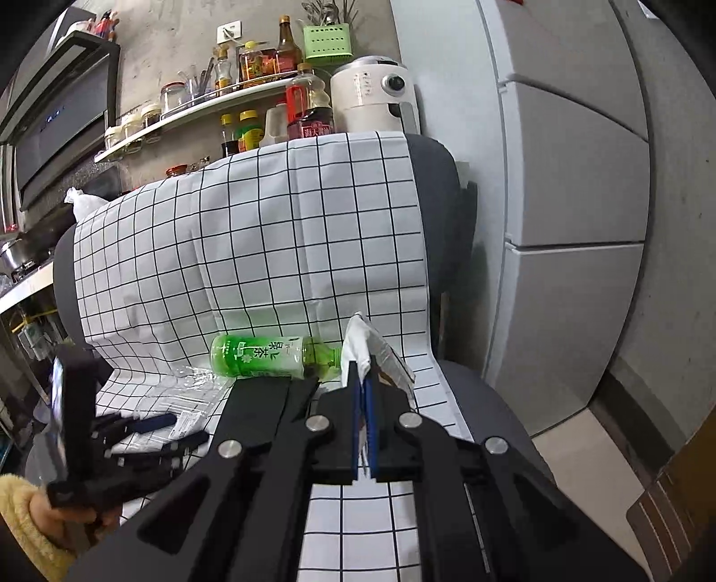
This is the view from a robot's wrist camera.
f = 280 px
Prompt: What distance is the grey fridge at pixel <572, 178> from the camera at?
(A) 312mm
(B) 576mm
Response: A

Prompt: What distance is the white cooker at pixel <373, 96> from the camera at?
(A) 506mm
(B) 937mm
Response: A

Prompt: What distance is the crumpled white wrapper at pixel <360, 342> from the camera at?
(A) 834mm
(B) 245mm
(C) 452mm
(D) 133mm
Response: D

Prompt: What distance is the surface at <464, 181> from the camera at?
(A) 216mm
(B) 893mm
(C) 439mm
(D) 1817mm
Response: C

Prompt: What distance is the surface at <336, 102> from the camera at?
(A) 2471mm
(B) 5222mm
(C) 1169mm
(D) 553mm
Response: D

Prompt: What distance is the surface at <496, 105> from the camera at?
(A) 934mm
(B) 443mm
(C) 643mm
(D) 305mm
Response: D

